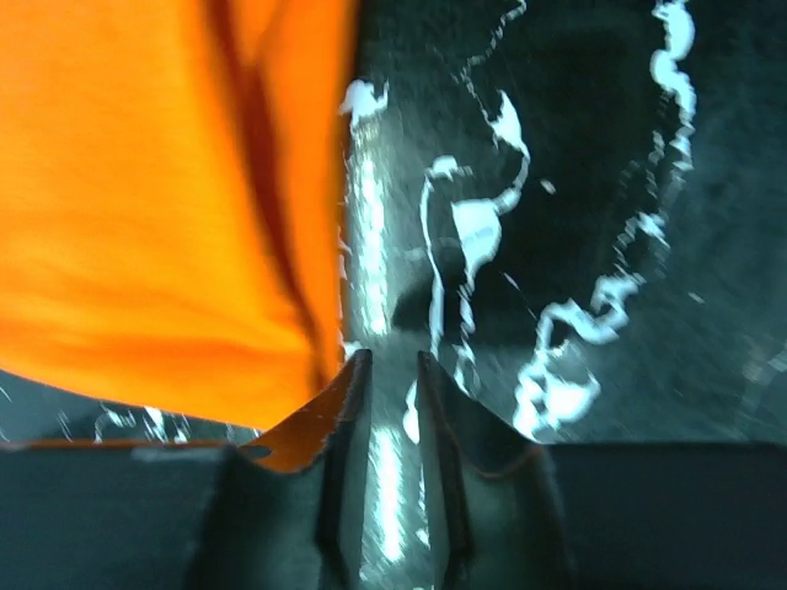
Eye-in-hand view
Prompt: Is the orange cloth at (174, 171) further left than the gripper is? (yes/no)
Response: Yes.

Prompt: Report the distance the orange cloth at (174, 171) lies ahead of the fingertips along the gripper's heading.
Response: It's 45 mm.

